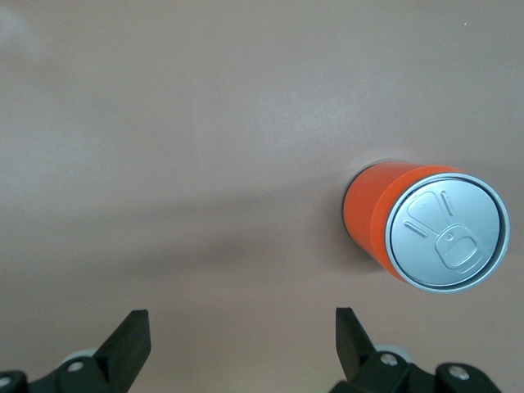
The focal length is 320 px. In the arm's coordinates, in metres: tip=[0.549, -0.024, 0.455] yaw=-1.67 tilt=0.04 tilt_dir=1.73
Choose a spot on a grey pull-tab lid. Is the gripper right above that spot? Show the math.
Grey pull-tab lid: pixel (448, 224)
Spot straight below the gripper: (265, 198)
Offset right in the picture ≈ 0.249 m
Offset up in the picture ≈ -0.013 m
Picture right, in the arm's axes = (cos(yaw), sin(yaw)) = (cos(-1.67), sin(-1.67)) = (-0.099, -0.995)
Picture up, in the arm's axes = (-sin(yaw), cos(yaw)) = (0.995, -0.099)
Move = offset right * picture right + offset up * picture up = 0.249 * (-0.099, -0.995) + (-0.013) * (0.995, -0.099) = (-0.038, -0.246) m
Target = tip + move = (0.549, -0.024) + (-0.038, -0.246) = (0.511, -0.270) m
Distance to move = sqrt((-0.038)^2 + (-0.246)^2) = 0.249 m
Lined up (within 0.02 m)? 0.249 >= 0.02, so no
